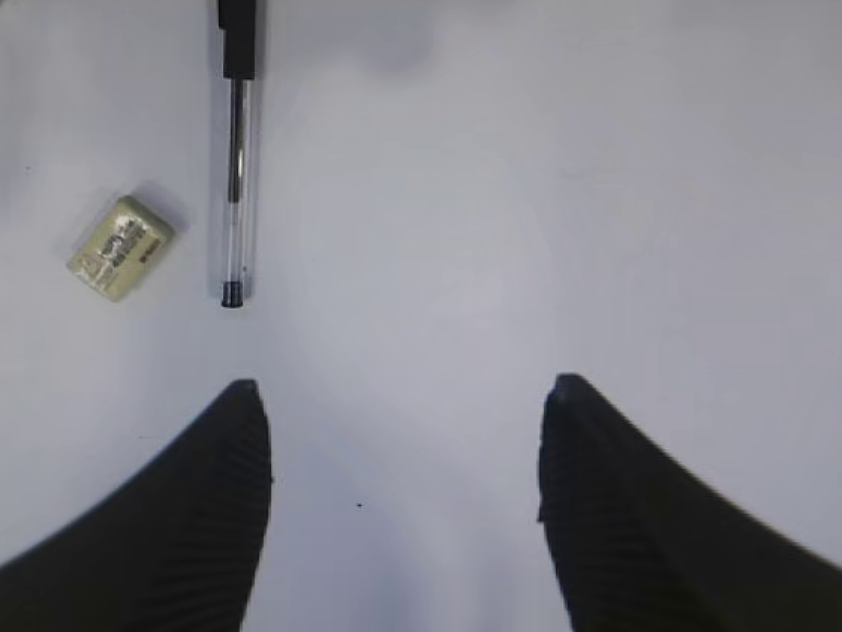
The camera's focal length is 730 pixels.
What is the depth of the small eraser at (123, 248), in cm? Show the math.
Actual size ≈ 3.4 cm
Endpoints: (93, 287), (151, 213)
Size in the image = sqrt((151 - 93)^2 + (287 - 213)^2) = 94 px
Distance from the camera = focal length * actual size / size in the image = 730 * 3.4 / 94 = 26.4 cm
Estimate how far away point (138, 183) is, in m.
0.27
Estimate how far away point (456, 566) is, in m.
0.31
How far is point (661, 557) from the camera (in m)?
0.07
